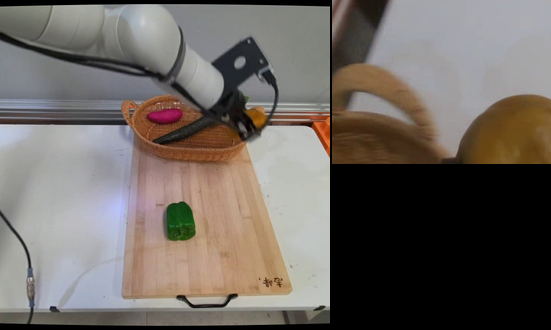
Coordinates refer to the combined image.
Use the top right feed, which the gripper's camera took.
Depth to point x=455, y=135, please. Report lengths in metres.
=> 0.462 metres.
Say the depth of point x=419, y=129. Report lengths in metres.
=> 0.366 metres.
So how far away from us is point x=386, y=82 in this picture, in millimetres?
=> 357 millimetres.
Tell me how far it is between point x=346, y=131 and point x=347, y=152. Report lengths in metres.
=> 0.022 metres.
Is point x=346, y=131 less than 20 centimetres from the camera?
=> No.
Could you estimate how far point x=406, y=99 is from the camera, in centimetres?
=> 35.5 centimetres.
